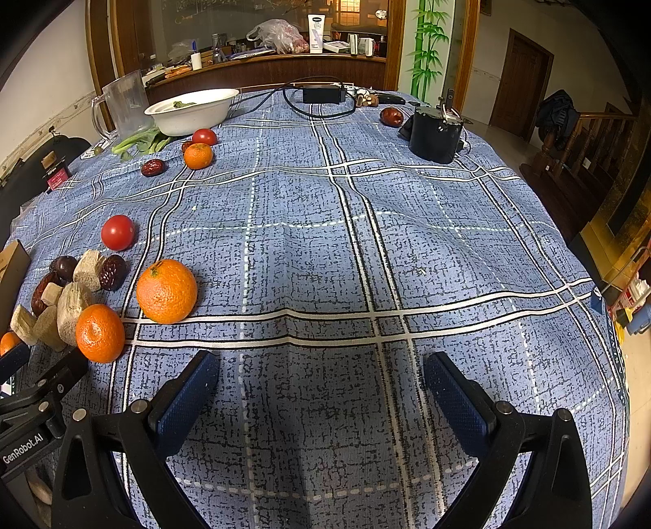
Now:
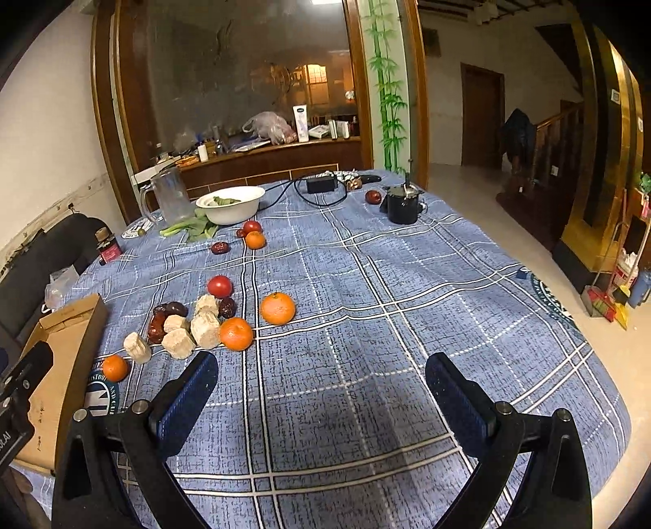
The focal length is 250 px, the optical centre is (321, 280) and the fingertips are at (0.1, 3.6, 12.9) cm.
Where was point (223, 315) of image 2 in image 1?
[103, 287]
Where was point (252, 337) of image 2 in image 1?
[124, 341]
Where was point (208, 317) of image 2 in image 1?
[69, 298]
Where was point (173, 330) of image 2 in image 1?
[48, 307]
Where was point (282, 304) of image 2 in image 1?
[162, 292]
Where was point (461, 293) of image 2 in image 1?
[524, 322]
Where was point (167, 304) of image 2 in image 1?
[60, 259]
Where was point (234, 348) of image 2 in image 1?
[92, 358]
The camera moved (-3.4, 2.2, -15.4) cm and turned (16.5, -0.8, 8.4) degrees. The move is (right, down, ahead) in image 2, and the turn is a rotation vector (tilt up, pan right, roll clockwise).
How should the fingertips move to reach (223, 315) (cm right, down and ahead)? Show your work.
Same point in image 1: (103, 287)
Lens distortion: too large to triangulate
Depth ≈ 27.4 cm
Right of the camera ≈ -11.4 cm
Down from the camera ≈ 4.0 cm
From the fingertips = (right, down, depth) - fingertips = (-11.4, 4.0, 27.4) - (0.1, 3.6, 12.9) = (-11.5, 0.4, 14.5) cm
Between the fingers? no
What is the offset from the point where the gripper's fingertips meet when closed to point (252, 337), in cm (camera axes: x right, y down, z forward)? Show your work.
Same point in image 1: (124, 341)
Lens distortion: too large to triangulate
Depth ≈ 24.1 cm
Right of the camera ≈ -7.0 cm
Down from the camera ≈ 5.7 cm
From the fingertips = (right, down, depth) - fingertips = (-7.0, 5.7, 24.1) - (0.1, 3.6, 12.9) = (-7.1, 2.1, 11.2) cm
Between the fingers? no
